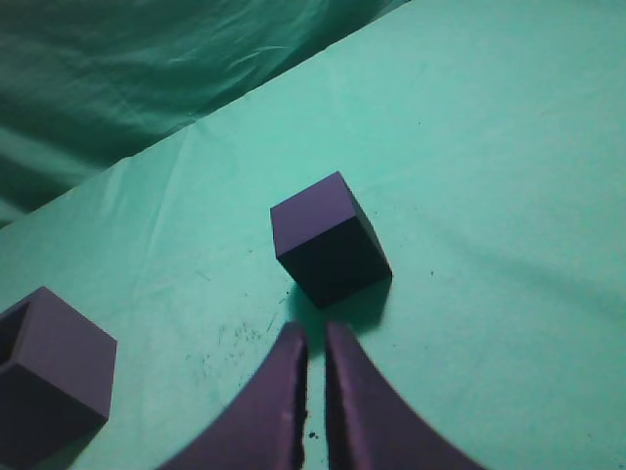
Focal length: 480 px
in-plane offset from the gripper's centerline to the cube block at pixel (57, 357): 164 millimeters left and 142 millimeters down
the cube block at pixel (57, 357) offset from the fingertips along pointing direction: 156 millimeters
